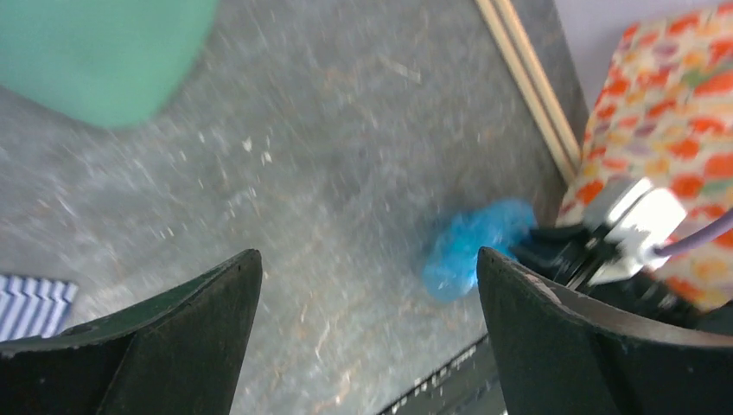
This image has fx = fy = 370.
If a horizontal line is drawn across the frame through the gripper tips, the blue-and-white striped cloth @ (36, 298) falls below it.
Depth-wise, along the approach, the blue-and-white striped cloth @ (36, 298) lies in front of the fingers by 6.1 centimeters.
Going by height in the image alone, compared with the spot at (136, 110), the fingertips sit lower.
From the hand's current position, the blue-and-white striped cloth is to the left.
